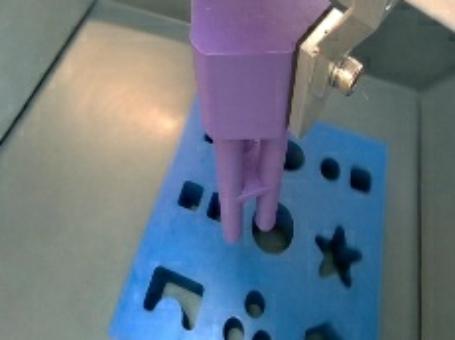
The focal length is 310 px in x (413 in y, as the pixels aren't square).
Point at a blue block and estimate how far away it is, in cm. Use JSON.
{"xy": [324, 285], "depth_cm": 28.4}
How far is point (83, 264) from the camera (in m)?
0.342
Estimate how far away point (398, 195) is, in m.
0.374
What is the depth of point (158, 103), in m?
0.437
